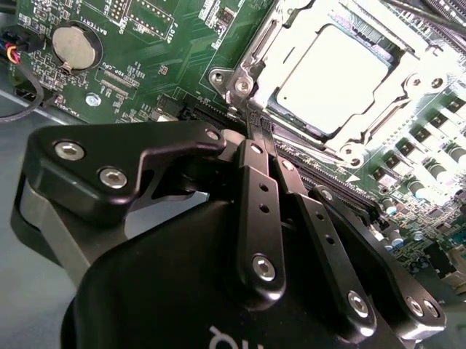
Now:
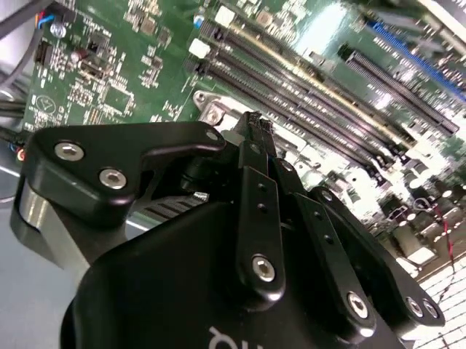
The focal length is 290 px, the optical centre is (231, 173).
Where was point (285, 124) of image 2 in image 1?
[404, 12]
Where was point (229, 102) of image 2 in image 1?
out of view
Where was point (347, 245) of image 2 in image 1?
on the gripper
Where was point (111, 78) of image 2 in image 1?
out of view
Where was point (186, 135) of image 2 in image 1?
on the gripper
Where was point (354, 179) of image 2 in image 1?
out of view
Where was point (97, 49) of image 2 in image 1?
out of view
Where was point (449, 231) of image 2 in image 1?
out of view
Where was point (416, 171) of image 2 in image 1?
out of view
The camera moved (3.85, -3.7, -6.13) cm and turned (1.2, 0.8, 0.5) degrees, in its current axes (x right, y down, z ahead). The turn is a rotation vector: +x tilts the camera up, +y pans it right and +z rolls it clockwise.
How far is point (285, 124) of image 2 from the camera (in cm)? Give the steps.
Match in image 1: (404, 12)
Lens distortion: small
With the camera's turn undone = (404, 12) rotated by (-1.2, -0.8, -0.5) degrees = (395, 20)
Shift in x = 395 - 285 = 110 px
Pixels from centre = 395 - 231 = 164 px
Depth = (focal length · move right - pixels from centre · move ahead) / shift = (290 · 3.85 - 164 · (-6.13)) / 110 = (1116.5 - (-1005.32)) / 110 = 2121.82 / 110 = 19.3 cm
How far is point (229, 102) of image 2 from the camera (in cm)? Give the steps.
Match in image 1: out of view, so can't triangulate
Depth ≈ 18.1 cm
